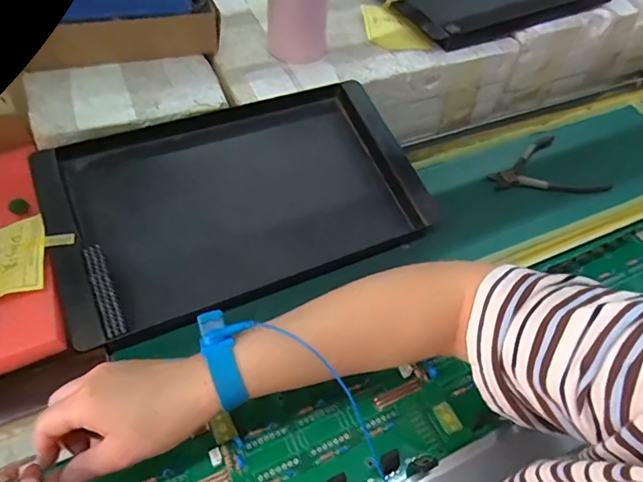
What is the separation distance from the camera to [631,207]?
1.844ft

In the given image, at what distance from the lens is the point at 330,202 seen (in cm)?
52.4

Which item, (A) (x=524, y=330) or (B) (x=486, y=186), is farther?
(B) (x=486, y=186)

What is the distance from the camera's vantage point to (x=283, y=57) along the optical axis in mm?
615

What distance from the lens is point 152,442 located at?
30.5cm

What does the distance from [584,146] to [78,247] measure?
2.102 feet

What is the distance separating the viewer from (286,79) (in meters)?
0.596

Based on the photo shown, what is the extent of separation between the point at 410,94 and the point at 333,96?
0.485ft

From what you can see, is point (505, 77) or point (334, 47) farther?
point (505, 77)

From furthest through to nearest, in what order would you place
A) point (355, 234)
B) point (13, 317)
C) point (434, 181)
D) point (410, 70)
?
point (410, 70)
point (434, 181)
point (355, 234)
point (13, 317)

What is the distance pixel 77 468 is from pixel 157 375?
0.078 m

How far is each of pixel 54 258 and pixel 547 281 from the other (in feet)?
1.336

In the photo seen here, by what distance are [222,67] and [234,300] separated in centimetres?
33.5

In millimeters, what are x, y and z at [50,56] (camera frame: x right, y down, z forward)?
(-321, -220, 552)

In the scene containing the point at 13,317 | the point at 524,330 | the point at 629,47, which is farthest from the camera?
the point at 629,47

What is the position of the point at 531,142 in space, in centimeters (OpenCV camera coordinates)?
(28.8, -13.5, 63.6)

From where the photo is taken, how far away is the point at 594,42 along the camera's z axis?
75.9cm

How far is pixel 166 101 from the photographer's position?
0.541 metres

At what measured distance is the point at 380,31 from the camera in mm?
671

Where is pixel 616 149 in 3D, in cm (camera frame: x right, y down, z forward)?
(40.9, -12.7, 64.4)

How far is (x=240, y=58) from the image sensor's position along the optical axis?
0.615m

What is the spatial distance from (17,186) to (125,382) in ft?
0.985

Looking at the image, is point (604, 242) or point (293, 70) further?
point (293, 70)
